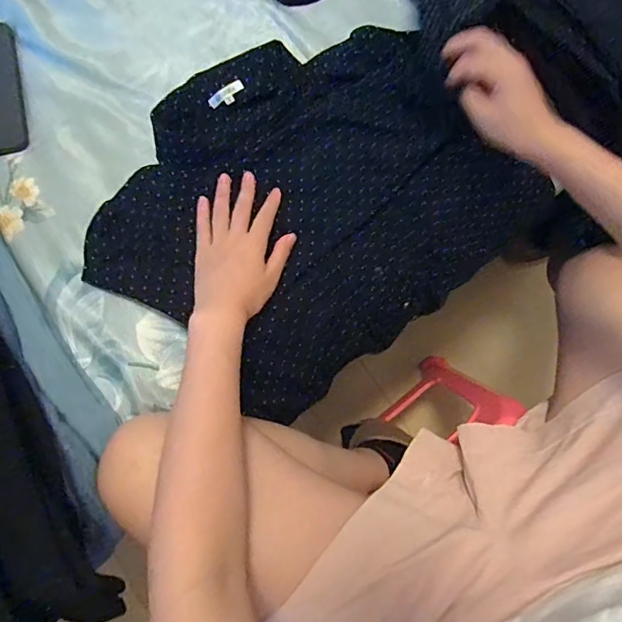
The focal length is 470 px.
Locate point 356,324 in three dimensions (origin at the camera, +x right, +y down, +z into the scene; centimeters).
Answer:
(5.2, 1.3, 51.3)

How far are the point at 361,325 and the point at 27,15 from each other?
528 mm

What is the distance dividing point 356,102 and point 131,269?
0.297 meters

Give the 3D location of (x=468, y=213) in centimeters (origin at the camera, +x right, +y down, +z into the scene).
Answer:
(17.5, -10.9, 50.1)

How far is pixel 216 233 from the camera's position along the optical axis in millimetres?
471

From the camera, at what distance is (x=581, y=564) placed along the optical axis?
389mm

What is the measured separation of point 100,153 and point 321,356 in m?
0.331

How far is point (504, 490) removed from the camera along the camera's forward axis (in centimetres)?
44.7

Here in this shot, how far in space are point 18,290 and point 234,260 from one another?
21.4cm

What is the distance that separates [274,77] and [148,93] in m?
0.145

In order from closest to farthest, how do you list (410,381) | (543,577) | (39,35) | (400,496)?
(543,577), (400,496), (39,35), (410,381)

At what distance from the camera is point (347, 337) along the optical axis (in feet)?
1.688

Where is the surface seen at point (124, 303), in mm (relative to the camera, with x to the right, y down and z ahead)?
(-188, -10, 494)

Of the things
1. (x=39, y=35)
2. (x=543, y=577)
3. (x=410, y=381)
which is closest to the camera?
(x=543, y=577)

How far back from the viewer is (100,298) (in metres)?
0.493

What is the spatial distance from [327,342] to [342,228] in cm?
12.3

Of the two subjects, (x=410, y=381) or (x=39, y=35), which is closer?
(x=39, y=35)

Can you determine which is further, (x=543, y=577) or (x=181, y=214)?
(x=181, y=214)

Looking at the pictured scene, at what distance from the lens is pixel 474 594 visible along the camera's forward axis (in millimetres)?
396

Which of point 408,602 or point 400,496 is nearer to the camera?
point 408,602

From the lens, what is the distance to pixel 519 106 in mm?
385

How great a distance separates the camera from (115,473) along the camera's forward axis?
0.410 metres

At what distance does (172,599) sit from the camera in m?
0.303
